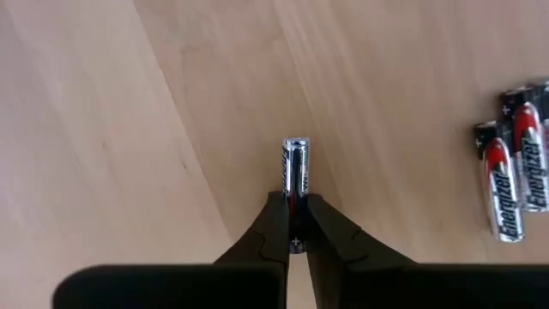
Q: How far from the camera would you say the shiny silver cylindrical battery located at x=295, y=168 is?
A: about 8.8 cm
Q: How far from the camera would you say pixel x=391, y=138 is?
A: about 8.8 cm
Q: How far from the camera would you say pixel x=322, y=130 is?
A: about 8.8 cm
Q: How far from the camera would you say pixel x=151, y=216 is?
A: about 9.7 cm
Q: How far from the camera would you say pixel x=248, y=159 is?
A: about 9.1 cm
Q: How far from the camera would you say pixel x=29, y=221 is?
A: about 9.8 cm
